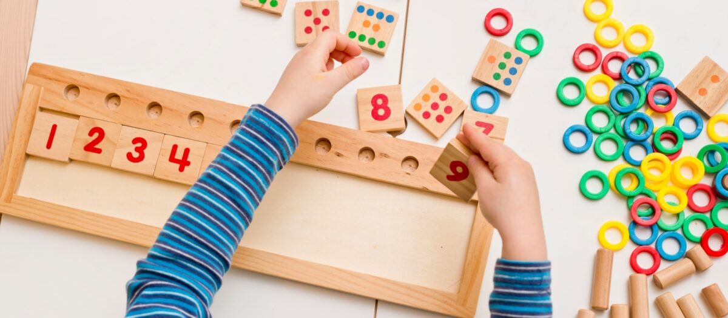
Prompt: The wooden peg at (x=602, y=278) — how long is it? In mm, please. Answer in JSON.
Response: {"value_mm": 56}

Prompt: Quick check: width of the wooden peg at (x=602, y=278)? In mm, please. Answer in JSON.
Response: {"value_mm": 17}

